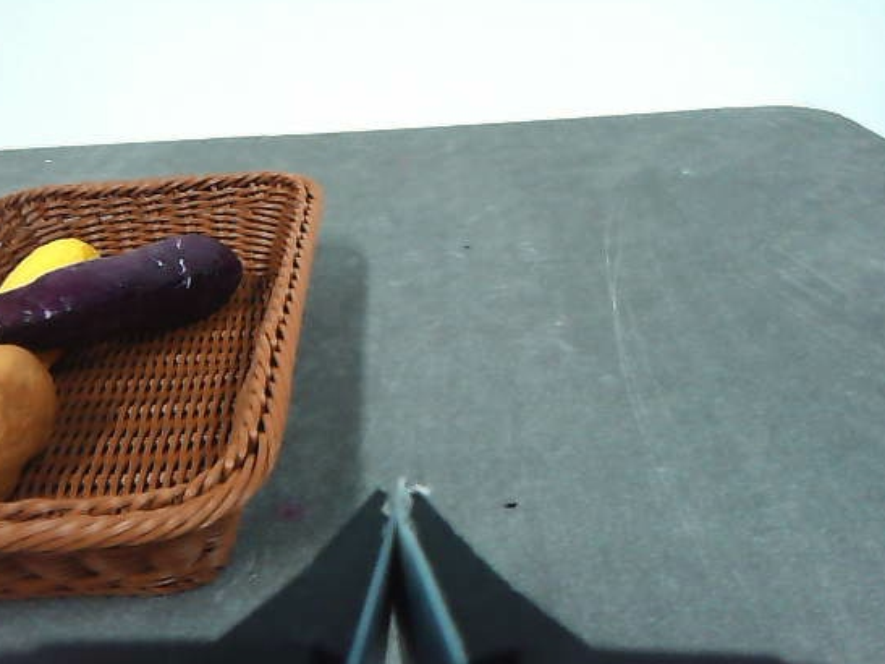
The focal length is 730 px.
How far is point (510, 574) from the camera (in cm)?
26.6
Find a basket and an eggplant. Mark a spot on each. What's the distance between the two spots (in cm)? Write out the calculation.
Basket: pixel (162, 446), depth ~ 31.9 cm
Eggplant: pixel (167, 284), depth ~ 36.2 cm
Offset across the image ~ 7.6 cm
Depth offset = 36.2 - 31.9 = 4.3 cm
Total distance = sqrt(offset across the image**2 + depth offset**2) = sqrt(7.6**2 + 4.3**2) = 8.7 cm
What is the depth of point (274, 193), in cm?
44.0
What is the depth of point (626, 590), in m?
0.258
